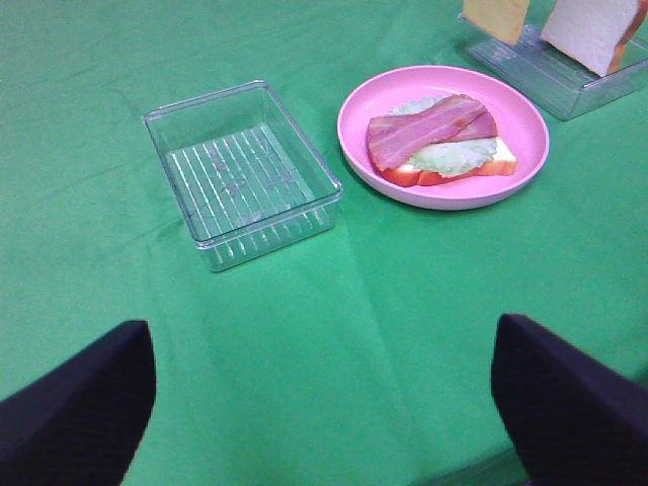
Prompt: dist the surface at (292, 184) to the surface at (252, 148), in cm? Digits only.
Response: 7.2

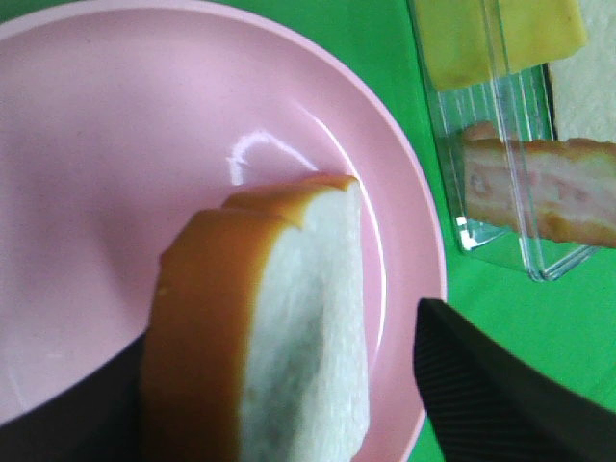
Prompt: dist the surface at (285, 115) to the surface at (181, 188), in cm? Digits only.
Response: 4.8

